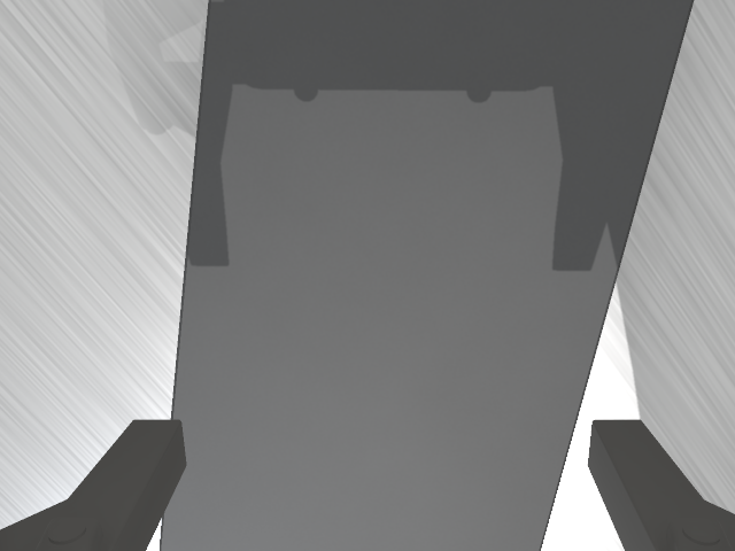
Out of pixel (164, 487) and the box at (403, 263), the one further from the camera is the box at (403, 263).
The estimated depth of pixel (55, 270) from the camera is 19.0 cm.
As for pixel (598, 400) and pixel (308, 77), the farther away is pixel (598, 400).
